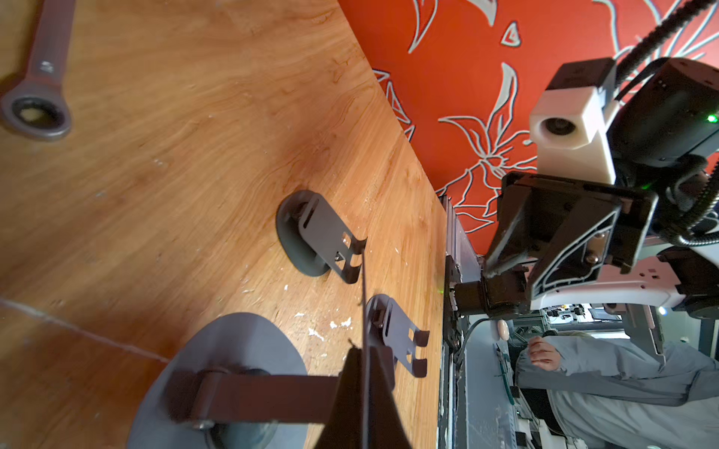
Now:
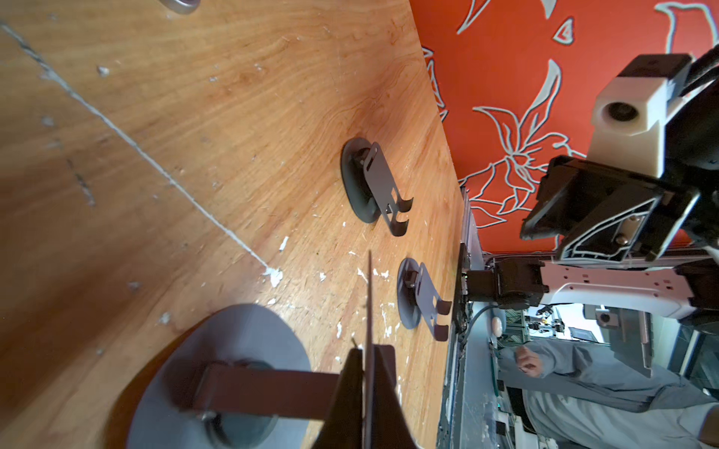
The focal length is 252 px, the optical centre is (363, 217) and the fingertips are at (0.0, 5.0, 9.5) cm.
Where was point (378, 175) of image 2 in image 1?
[320, 227]
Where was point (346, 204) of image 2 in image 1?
[287, 265]
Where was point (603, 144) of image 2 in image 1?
[550, 158]
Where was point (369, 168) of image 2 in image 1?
[307, 224]
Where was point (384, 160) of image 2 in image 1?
[328, 208]
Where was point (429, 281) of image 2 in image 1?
[402, 314]
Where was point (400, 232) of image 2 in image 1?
[353, 279]
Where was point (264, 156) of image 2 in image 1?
[173, 251]
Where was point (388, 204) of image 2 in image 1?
[338, 252]
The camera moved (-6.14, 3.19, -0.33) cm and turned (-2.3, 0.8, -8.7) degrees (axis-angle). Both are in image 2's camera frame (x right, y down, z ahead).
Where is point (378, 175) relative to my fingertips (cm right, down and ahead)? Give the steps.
In image 1: (320, 227)
Lens distortion: small
With the camera's turn undone = (320, 227) rotated by (2.3, -0.8, 8.7) degrees = (316, 210)
Shift in x = 316 − 378 = -62 px
Pixels from centre = 316 − 363 = -47 px
Depth = (focal length × move right − pixels from centre × move ahead) ÷ shift = (252 × (-6.14) − (-47) × (-0.33)) ÷ (-62) = (-1547.28 − 15.51) ÷ (-62) = -1562.79 ÷ (-62) = 25.2 cm
Right of the camera ≈ 1.5 cm
Down from the camera ≈ -4.0 cm
Offset = (right, down, depth) − fingertips = (1.5, -4.0, 25.2) − (0.0, 5.0, 9.5) = (1.5, -9.0, 15.7) cm
Between the fingers? no
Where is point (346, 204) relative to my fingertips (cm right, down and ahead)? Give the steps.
In image 1: (287, 265)
Lens distortion: small
With the camera's turn undone = (287, 265) rotated by (2.3, -0.8, 8.7) degrees = (278, 243)
Shift in x = 278 − 346 = -68 px
Pixels from centre = 278 − 363 = -85 px
Depth = (focal length × move right − pixels from centre × move ahead) ÷ shift = (252 × (-6.14) − (-85) × (-0.33)) ÷ (-68) = (-1547.28 − 28.05) ÷ (-68) = -1575.33 ÷ (-68) = 23.2 cm
Right of the camera = (x − centre x) × depth ÷ focal length = (346 − 363) × 23.2 ÷ 252 = -1.6 cm
Down from the camera = (y − centre y) × depth ÷ focal length = (204 − 217) × 23.2 ÷ 252 = -1.2 cm
Offset = (right, down, depth) − fingertips = (-1.6, -1.2, 23.2) − (0.0, 5.0, 9.5) = (-1.6, -6.2, 13.7) cm
Between the fingers? no
